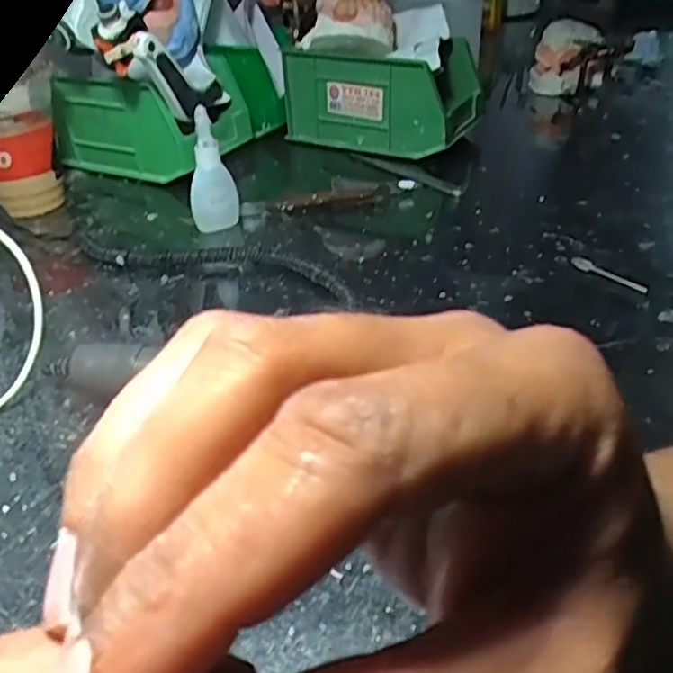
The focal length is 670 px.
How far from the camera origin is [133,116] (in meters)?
0.567

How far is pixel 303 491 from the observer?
7.9 cm

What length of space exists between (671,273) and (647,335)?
7.5 cm

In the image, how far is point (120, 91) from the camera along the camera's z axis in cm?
55.9

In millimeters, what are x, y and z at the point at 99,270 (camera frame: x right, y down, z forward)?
(-163, -46, 459)

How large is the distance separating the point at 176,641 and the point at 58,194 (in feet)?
1.767

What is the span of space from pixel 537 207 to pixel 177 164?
0.299 metres

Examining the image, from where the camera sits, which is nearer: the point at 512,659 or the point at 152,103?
the point at 512,659

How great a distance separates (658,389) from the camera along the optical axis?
0.335m

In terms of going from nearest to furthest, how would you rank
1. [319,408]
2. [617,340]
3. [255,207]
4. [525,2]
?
[319,408] < [617,340] < [255,207] < [525,2]

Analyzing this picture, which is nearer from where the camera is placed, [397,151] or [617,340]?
[617,340]

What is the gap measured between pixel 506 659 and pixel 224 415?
0.054 m

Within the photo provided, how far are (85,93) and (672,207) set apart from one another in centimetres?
48.5

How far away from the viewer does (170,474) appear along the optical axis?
88mm

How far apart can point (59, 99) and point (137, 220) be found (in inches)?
6.23

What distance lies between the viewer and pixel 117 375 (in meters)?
0.327

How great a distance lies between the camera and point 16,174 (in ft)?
1.689

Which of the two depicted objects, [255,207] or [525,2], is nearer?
[255,207]

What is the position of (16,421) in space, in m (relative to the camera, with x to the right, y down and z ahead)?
(-0.161, 0.043, 0.336)

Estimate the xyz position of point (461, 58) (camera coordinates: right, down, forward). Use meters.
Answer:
(0.120, -0.268, 0.642)

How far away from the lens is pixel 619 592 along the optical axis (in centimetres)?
10.9

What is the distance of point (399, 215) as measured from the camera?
54.8 cm

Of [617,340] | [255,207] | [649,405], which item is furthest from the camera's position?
[255,207]
